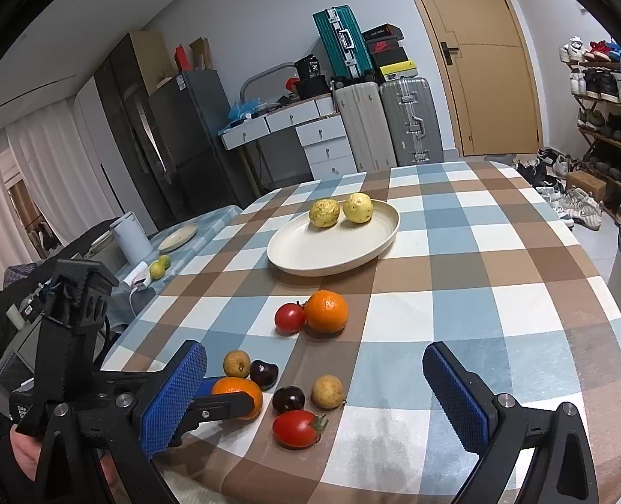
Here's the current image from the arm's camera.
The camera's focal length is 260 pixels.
Q1. Which of the spot at (x=241, y=380) and the checked tablecloth at (x=496, y=276) is at the greater distance from the camera?
A1. checked tablecloth at (x=496, y=276)

Q2. The spot at (x=345, y=99) — depth (centimeters)? Number only.
A2. 160.4

Q3. How far would I have to move to get from the checked tablecloth at (x=496, y=276) to the spot at (x=345, y=99) in a straight line (centimeters)? Number only.
A3. 175.3

Q4. Depth check: is the spot at (x=412, y=340) in front of the spot at (x=311, y=134) from the camera's point of view? Return a boolean.
A4. true

Q5. From the camera, how far is the spot at (x=268, y=56) (centimeters)? Number only.
A5. 188.6

Q6. I want to know how far the spot at (x=308, y=306) is from the camera. Measure in centimeters. Number only.
A6. 23.9

Q7. Work out how far the spot at (x=181, y=120) is from the camera's viewpoint. Measure in centimeters. Number only.
A7. 191.2

